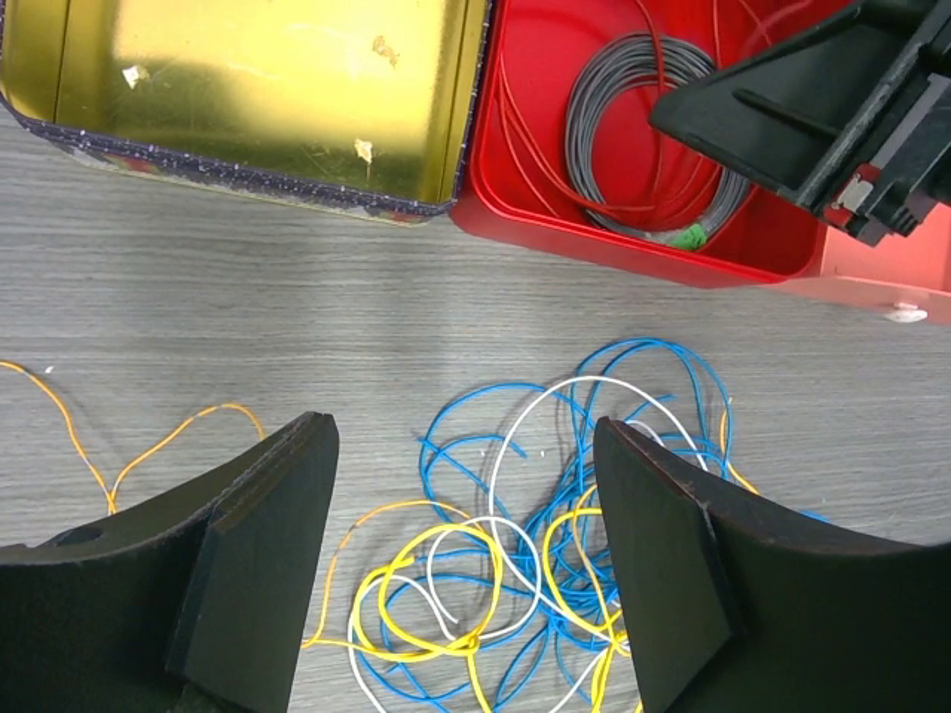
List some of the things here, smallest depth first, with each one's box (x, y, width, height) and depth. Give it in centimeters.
1. gold metal tin: [0, 0, 489, 204], 27.8 cm
2. red plastic box: [452, 0, 393, 288], 30.5 cm
3. gray cable coil: [565, 33, 185, 211], 31.4 cm
4. blue wire: [360, 337, 374, 375], 32.6 cm
5. red wire: [496, 0, 275, 230], 33.2 cm

